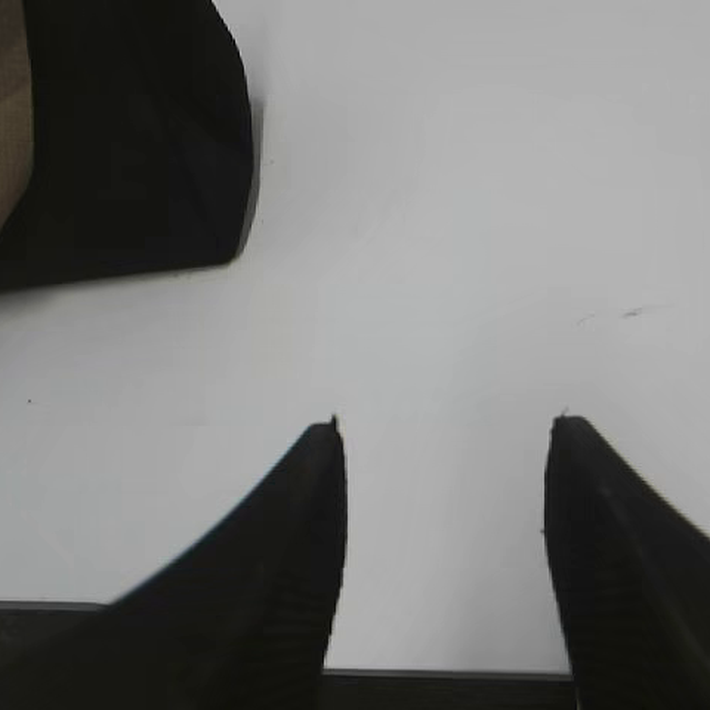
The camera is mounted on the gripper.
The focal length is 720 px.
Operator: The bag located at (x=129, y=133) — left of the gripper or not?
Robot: Yep
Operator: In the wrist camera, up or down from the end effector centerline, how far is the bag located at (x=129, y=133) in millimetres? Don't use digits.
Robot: Up by fourteen millimetres
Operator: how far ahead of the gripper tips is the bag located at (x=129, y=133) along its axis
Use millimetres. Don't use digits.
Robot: Two hundred fifty-six millimetres
